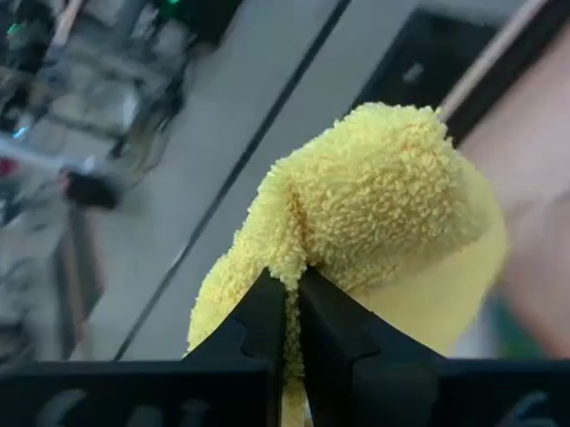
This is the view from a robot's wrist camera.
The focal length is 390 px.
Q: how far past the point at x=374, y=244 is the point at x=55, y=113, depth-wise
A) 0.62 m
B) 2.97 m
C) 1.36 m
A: B) 2.97 m
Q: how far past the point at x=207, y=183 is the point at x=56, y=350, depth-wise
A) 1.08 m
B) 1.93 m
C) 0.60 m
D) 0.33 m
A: A) 1.08 m
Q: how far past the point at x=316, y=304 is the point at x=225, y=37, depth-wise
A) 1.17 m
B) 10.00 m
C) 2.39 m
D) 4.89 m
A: C) 2.39 m
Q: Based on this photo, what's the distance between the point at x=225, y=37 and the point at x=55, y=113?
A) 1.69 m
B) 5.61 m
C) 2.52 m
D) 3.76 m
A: A) 1.69 m
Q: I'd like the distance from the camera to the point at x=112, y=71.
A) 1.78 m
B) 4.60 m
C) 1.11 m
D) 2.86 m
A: D) 2.86 m
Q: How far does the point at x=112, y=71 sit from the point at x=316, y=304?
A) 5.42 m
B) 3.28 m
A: B) 3.28 m
